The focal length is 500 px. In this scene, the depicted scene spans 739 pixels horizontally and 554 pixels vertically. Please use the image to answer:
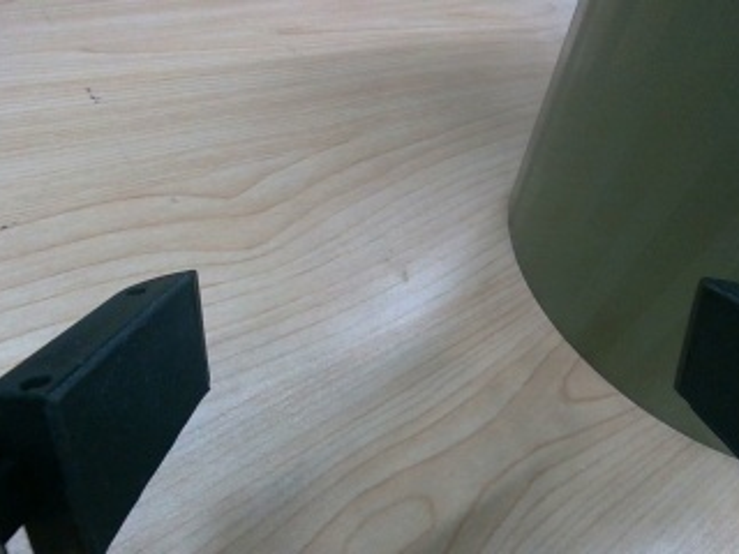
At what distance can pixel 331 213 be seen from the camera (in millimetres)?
181

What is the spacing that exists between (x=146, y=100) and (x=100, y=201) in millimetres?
61

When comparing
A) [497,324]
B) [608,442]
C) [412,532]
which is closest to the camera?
[412,532]

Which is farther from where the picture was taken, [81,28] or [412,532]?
[81,28]

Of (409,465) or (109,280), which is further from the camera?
(109,280)

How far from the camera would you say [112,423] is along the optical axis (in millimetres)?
66

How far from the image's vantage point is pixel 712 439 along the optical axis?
5.50 inches

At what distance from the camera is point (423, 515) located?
0.120 m

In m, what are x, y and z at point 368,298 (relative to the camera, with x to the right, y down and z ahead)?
(0.000, 0.007, 0.159)

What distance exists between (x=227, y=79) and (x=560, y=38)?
0.717 ft

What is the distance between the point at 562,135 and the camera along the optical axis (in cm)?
14.5

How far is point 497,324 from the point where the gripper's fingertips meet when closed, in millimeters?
55

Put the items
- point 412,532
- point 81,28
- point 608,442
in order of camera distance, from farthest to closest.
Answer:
1. point 81,28
2. point 608,442
3. point 412,532

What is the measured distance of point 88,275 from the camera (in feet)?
0.490

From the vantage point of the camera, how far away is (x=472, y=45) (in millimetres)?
289

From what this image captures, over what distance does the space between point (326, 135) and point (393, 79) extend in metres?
0.062

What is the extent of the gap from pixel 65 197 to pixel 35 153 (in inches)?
1.01

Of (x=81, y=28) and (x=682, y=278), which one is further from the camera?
(x=81, y=28)

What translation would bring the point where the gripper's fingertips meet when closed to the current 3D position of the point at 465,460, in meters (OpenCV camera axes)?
(0.010, 0.041, 0.017)

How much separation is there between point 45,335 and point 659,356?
6.54 inches

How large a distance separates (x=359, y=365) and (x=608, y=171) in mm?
86

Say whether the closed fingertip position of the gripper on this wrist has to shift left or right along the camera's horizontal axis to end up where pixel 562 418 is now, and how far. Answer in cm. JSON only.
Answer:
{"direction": "right", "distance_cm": 4.0}

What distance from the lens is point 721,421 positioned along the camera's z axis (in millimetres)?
79

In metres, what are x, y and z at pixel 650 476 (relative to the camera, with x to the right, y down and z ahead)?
(0.078, 0.055, 0.134)

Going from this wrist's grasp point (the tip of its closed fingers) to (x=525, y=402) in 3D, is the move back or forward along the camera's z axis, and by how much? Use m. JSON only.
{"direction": "forward", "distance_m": 0.030}

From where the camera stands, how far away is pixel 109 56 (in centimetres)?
22.3

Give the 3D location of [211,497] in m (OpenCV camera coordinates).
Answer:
(-0.036, 0.051, 0.116)
